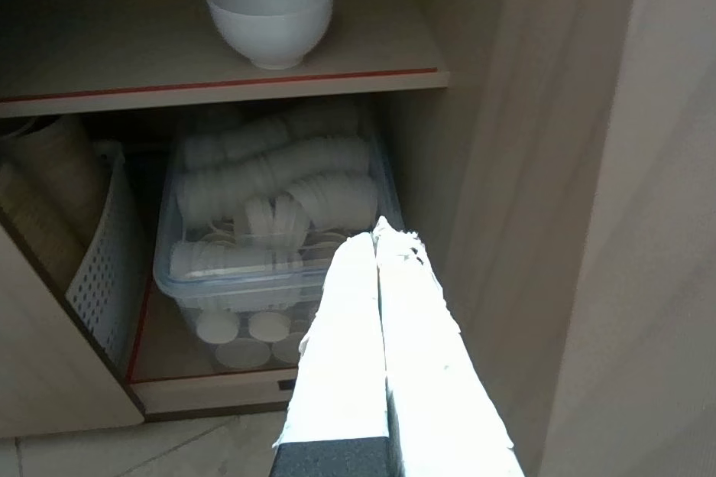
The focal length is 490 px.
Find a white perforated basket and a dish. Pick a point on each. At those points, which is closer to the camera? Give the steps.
White perforated basket: pixel (103, 279), depth ≈ 67.7 cm
Dish: pixel (270, 27), depth ≈ 42.6 cm
Compare the depths: 42.6 < 67.7
Answer: dish
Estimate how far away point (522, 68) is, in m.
0.316
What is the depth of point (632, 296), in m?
0.251
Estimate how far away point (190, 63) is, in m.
0.488
